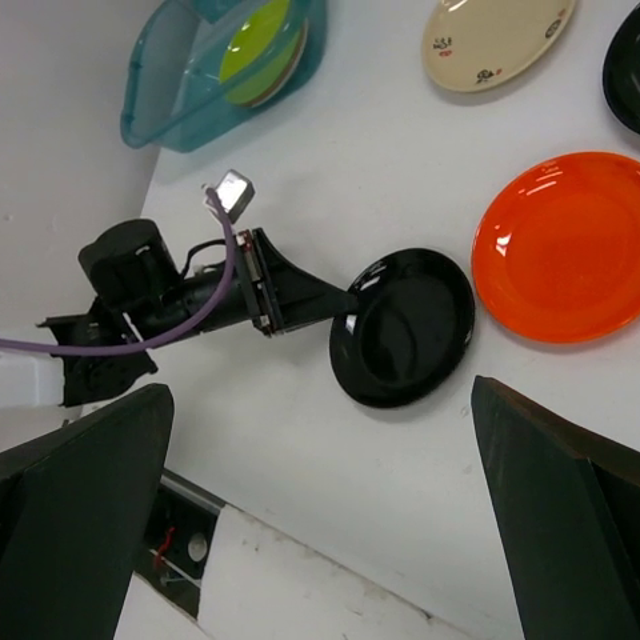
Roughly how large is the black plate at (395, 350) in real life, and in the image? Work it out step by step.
Actual span ≈ 15.0 cm
Edges: (366, 404), (439, 253)
Span in the image = √((439 − 366)² + (404 − 253)²) = 168 px
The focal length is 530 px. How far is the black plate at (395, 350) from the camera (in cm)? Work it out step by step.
Distance = focal length × actual span ÷ span in the image = 530 × 15.0 ÷ 168 = 47.3 cm
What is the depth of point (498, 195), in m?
0.438
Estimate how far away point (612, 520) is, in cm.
7.2
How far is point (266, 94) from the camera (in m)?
0.662
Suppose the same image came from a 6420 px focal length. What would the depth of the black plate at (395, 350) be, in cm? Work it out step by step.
Distance = focal length × actual span ÷ span in the image = 6420 × 15.0 ÷ 168 = 573.2 cm
